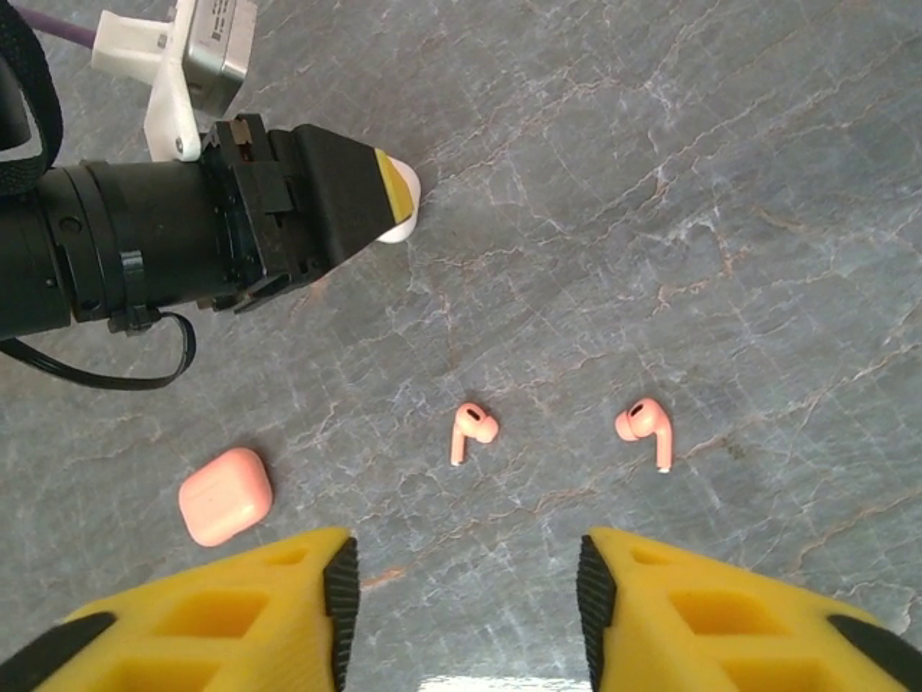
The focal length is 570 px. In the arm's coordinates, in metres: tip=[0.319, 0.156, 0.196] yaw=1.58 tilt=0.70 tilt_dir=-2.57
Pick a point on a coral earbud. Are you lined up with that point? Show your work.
Coral earbud: pixel (644, 418)
Where the gripper would land if it went straight down: (630, 463)
Gap right in the image ≈ 0.008 m
Gap up in the image ≈ 0.020 m
Image right, in the arm's axes = (cos(yaw), sin(yaw)) = (cos(1.58), sin(1.58)) = (-0.009, 1.000)
Image up, in the arm's axes = (-sin(yaw), cos(yaw)) = (-1.000, -0.009)
Move = gap right · image right + gap up · image up = 0.008 · (-0.009, 1.000) + 0.020 · (-1.000, -0.009) = (-0.020, 0.008) m
Target = tip + move = (0.319, 0.156) + (-0.020, 0.008) = (0.299, 0.164) m
Length of the move = √((-0.020)² + 0.008²) = 0.022 m
Lined up (within 0.02 m)? 0.022 ≥ 0.02, so no
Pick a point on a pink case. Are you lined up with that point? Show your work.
Pink case: pixel (225, 496)
Where the gripper would land if it went straight down: (630, 463)
Gap right in the image ≈ -0.221 m
Gap up in the image ≈ -0.025 m
Image right, in the arm's axes = (cos(yaw), sin(yaw)) = (cos(1.58), sin(1.58)) = (-0.009, 1.000)
Image up, in the arm's axes = (-sin(yaw), cos(yaw)) = (-1.000, -0.009)
Move = gap right · image right + gap up · image up = -0.221 · (-0.009, 1.000) + (-0.025) · (-1.000, -0.009) = (0.027, -0.221) m
Target = tip + move = (0.319, 0.156) + (0.027, -0.221) = (0.346, -0.065) m
Length of the move = √(0.027² + (-0.221)²) = 0.223 m
Lined up (within 0.02 m)? 0.223 ≥ 0.02, so no
